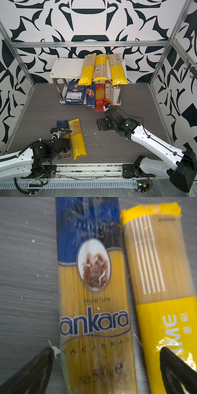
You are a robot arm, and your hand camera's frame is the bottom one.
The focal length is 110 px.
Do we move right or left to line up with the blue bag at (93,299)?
Easy: left.
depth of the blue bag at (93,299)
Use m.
The depth is 0.114 m.
